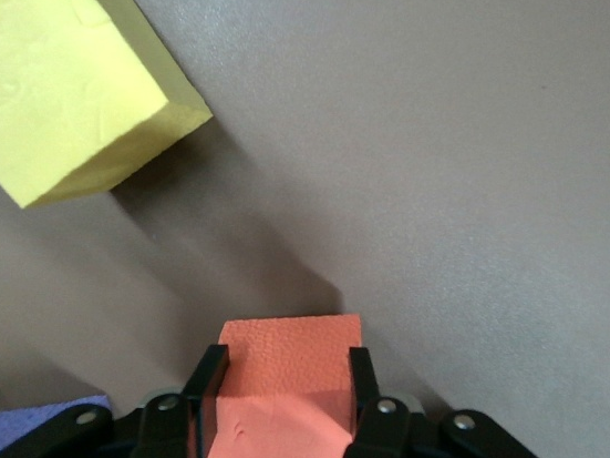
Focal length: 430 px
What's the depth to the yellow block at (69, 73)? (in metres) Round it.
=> 0.13 metres.
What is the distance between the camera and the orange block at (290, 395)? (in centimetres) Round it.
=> 14 centimetres.
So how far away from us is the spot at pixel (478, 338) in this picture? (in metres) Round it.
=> 0.21 metres.
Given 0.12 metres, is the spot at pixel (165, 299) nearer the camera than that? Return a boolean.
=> False
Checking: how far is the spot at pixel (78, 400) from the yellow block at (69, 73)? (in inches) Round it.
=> 6 inches.
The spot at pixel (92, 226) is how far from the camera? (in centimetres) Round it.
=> 20 centimetres.
